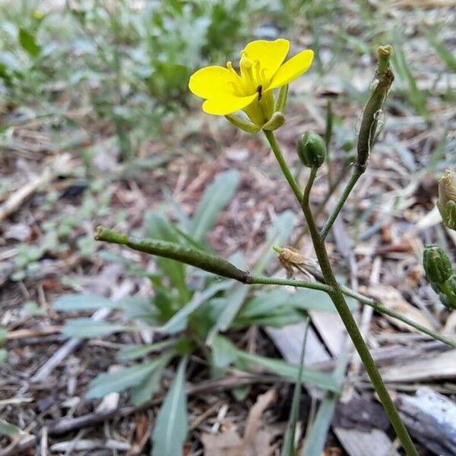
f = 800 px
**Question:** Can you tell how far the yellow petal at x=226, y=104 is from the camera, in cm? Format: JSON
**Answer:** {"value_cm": 11.7}

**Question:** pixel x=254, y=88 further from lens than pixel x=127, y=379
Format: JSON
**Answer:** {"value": false}

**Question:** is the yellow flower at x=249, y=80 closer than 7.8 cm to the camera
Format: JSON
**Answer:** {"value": false}

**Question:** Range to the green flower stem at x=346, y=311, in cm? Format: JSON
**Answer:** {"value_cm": 12.3}

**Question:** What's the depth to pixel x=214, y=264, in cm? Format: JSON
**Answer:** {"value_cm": 11.6}

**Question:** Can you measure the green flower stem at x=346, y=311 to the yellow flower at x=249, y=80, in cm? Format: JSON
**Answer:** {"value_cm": 3.8}

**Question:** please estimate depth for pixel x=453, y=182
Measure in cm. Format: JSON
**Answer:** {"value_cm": 12.8}

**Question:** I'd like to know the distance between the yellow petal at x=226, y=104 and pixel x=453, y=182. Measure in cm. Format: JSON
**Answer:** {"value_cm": 3.9}

